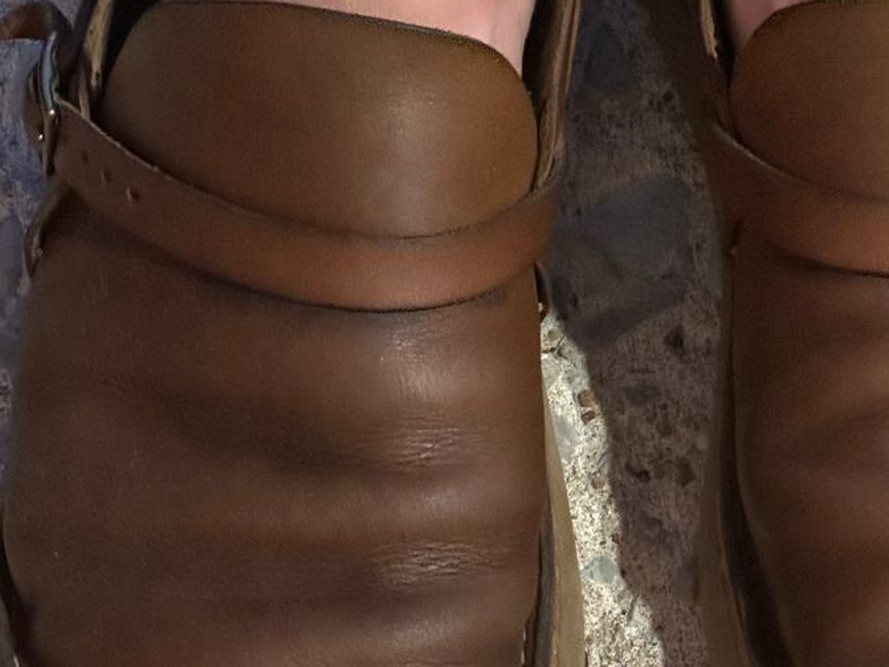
the metal buckle at (x=45, y=101) actual length ... 2.8 centimetres
